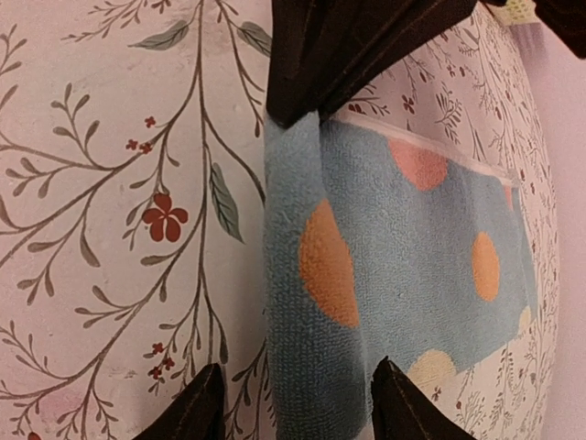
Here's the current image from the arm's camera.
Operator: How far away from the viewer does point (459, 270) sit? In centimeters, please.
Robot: about 16.5 cm
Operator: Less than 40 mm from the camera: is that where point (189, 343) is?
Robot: nope
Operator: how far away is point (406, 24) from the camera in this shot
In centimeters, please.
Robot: about 7.7 cm
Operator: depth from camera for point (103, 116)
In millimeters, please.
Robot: about 88 mm
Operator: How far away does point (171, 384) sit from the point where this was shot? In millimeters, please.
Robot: about 88 mm
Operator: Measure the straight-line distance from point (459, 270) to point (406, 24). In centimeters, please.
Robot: about 14.0 cm
